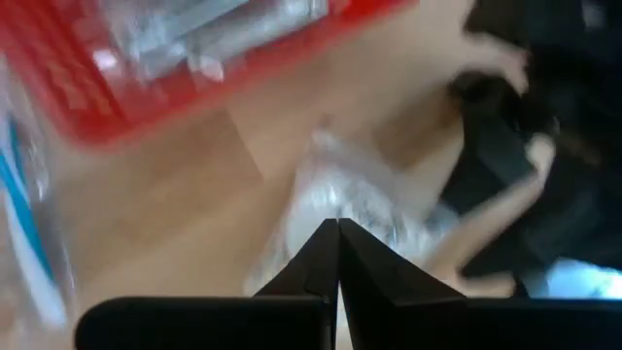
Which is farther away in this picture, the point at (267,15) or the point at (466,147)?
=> point at (466,147)
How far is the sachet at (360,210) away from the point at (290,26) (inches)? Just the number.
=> 4.6
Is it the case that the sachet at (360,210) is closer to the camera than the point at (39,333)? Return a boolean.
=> false
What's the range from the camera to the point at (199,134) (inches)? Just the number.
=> 6.4
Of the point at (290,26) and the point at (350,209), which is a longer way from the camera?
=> point at (350,209)
